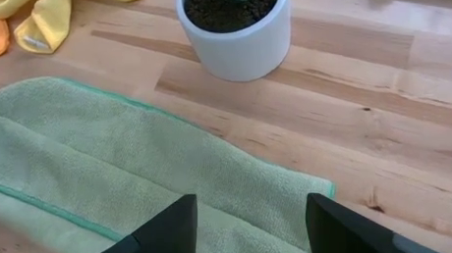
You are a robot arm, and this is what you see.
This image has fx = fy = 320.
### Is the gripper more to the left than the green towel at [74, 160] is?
no

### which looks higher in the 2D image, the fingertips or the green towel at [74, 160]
the green towel at [74, 160]

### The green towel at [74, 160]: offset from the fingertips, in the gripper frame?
left: 174 mm; down: 71 mm; forward: 220 mm

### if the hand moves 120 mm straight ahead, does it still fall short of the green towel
yes

